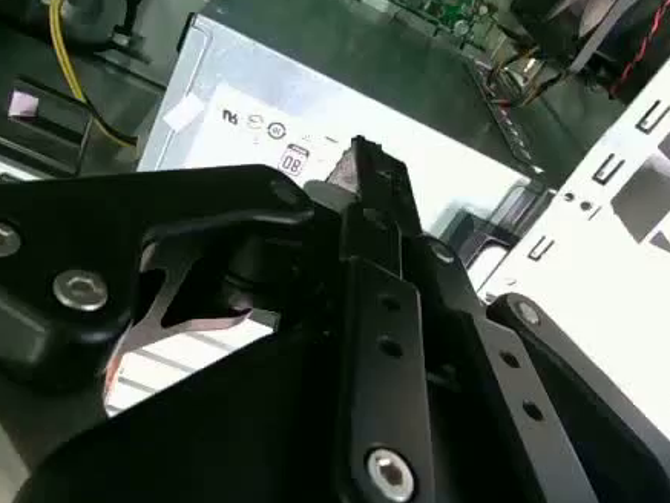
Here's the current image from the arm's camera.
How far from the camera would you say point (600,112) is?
Along the camera's viewing axis, point (600,112) is 0.237 meters out.
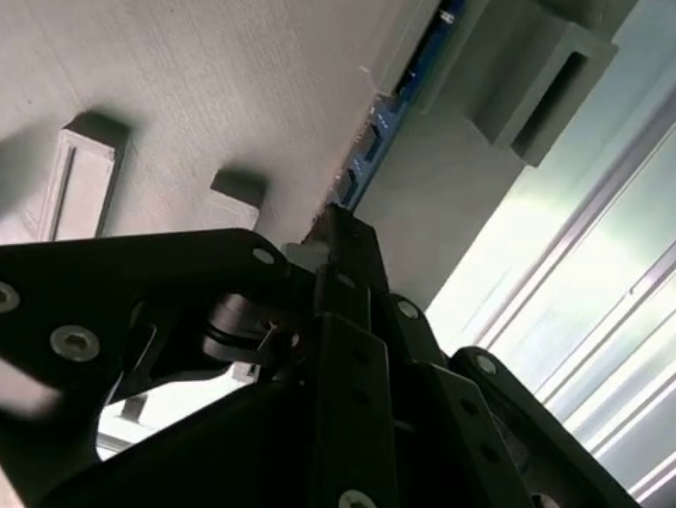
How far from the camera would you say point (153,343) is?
Along the camera's viewing axis, point (153,343) is 0.100 meters out.
